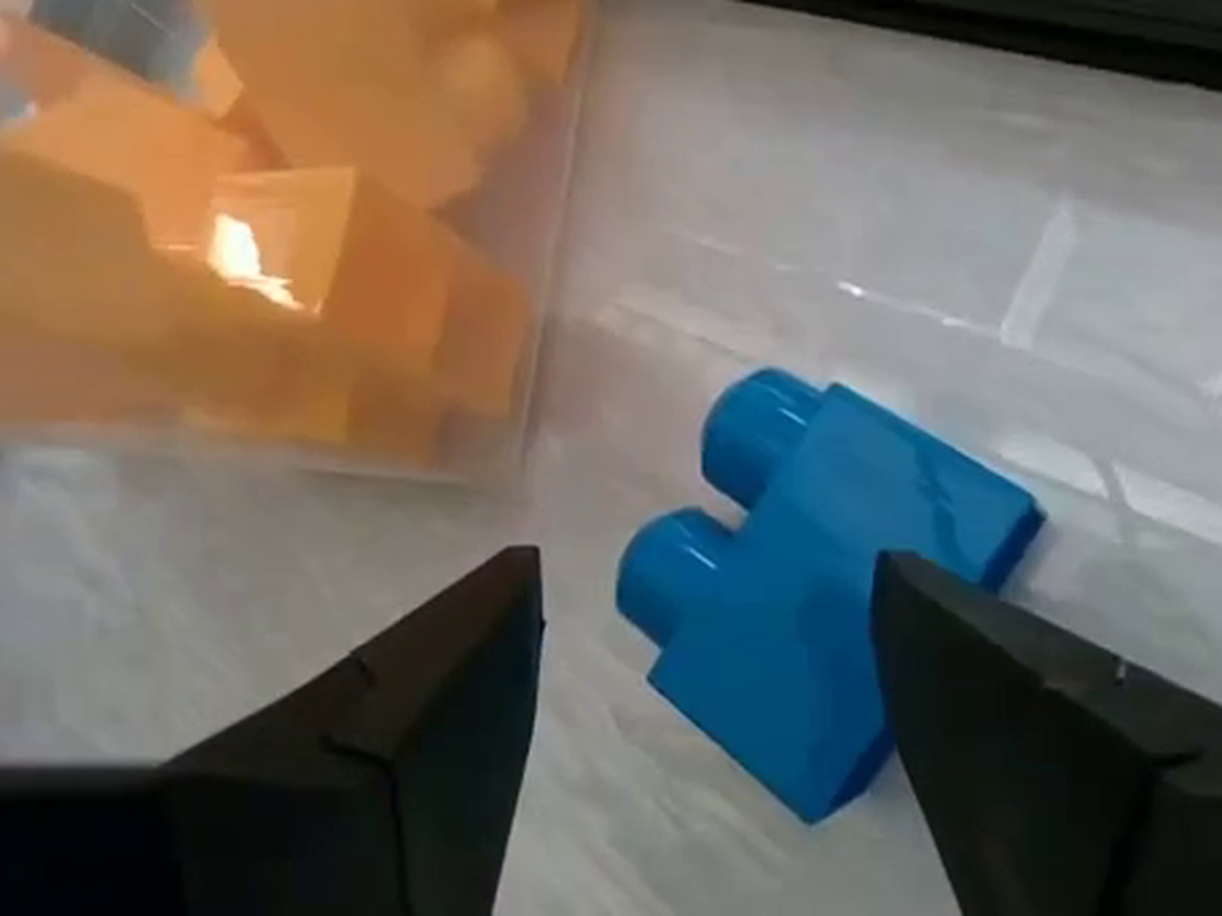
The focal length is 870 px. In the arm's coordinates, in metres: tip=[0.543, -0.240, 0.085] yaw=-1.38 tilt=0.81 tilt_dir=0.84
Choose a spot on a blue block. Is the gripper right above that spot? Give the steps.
Blue block: at (747, 600)
Where the gripper would land: (837, 608)
Error right in the picture ≈ -0.016 m
Error up in the picture ≈ 0.002 m
Picture right, in the arm's axes = (cos(yaw), sin(yaw)) = (cos(-1.38), sin(-1.38)) = (0.190, -0.982)
Picture up, in the arm's axes = (-sin(yaw), cos(yaw)) = (0.982, 0.190)
Move = error right × picture right + error up × picture up = -0.016 × (0.190, -0.982) + 0.002 × (0.982, 0.190) = (-0.001, 0.016) m
Target = tip + move = (0.543, -0.240) + (-0.001, 0.016) = (0.542, -0.224) m
Length of the move = √((-0.001)² + 0.016²) = 0.016 m
Lined up (within 0.02 m)? 0.016 < 0.02, so yes
